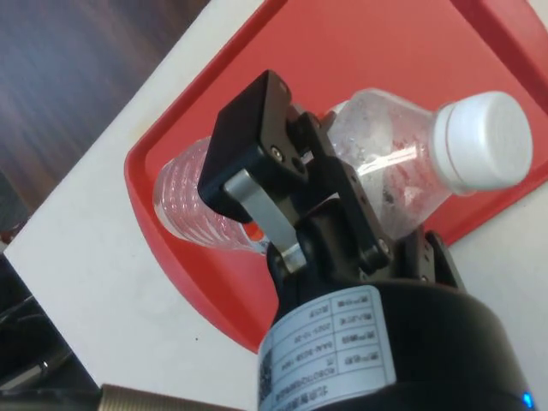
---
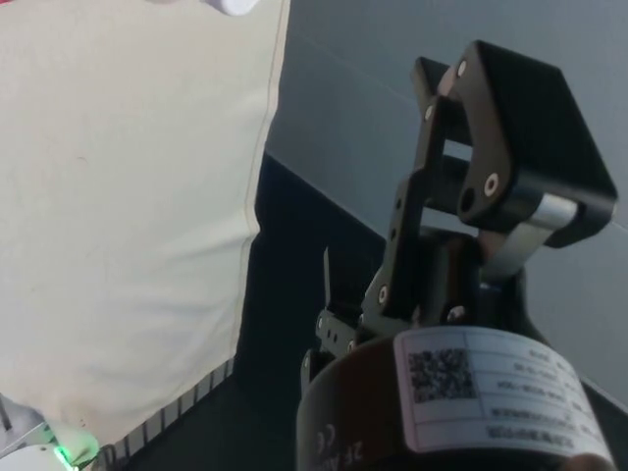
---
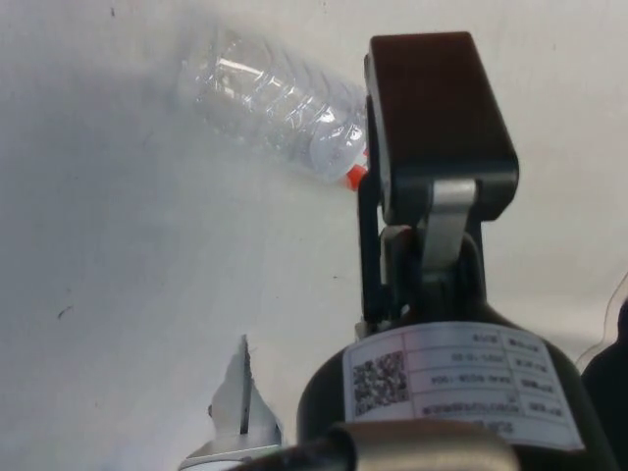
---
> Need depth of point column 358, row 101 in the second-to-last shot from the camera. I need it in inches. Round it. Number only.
58
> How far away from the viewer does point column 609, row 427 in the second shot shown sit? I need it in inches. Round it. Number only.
53
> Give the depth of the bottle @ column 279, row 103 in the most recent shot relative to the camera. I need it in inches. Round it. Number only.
14
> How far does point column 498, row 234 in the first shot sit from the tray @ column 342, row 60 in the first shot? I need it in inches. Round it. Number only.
8
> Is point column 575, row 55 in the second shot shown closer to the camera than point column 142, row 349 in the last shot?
No.
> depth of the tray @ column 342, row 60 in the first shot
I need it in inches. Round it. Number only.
18
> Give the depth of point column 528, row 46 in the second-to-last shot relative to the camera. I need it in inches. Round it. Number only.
44
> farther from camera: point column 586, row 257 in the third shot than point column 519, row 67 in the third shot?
Yes.
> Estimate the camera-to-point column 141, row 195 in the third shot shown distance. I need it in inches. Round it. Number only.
17
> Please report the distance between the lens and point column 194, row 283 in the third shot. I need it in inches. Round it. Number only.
20
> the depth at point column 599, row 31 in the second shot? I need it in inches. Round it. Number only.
41
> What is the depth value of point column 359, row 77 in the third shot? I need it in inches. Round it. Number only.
16
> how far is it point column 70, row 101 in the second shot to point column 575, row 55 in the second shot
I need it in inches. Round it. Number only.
36
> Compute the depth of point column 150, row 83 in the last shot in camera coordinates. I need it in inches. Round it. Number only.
15
